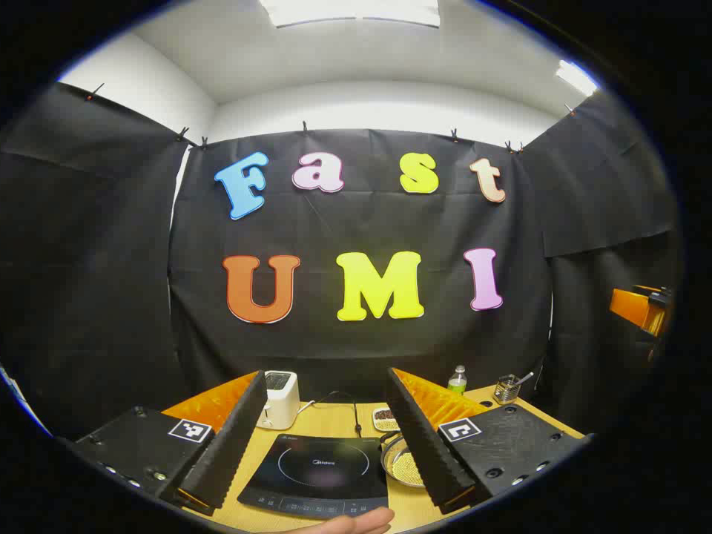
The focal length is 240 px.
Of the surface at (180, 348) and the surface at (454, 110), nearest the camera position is the surface at (180, 348).
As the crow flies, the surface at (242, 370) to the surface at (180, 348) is 11.9 in.
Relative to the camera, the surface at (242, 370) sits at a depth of 30.8 in.
